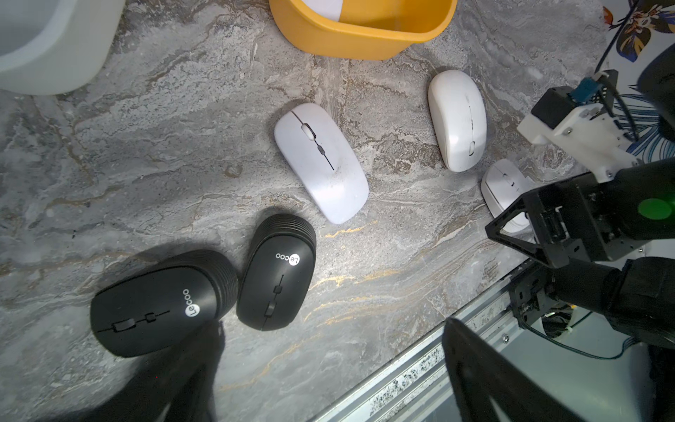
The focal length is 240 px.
Q1. Determine the additional camera distance of the spot at column 245, row 117 over the black mouse at column 161, row 303.
Options: 0.02 metres | 0.04 metres
A1. 0.04 metres

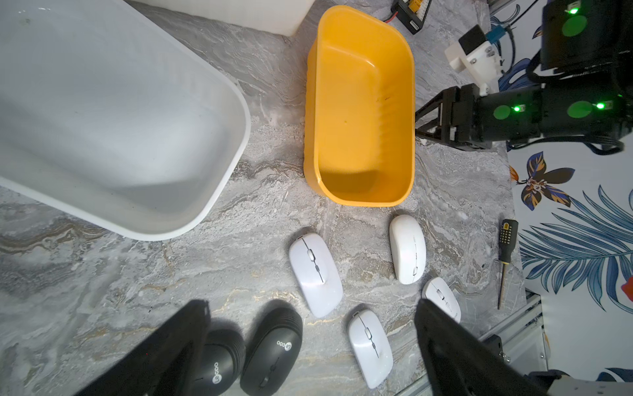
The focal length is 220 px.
Q2. Determine the additional camera distance of the spot at column 278, row 148 over the spot at column 203, row 101.
Options: 0.04 metres | 0.02 metres
A2. 0.04 metres

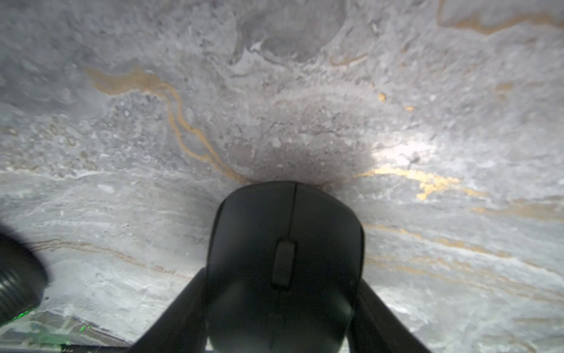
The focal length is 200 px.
Q3. Determine the additional camera distance of the spot at column 134, row 203 over the spot at column 159, row 60. Roughly is fine.
A3. 0.03 metres

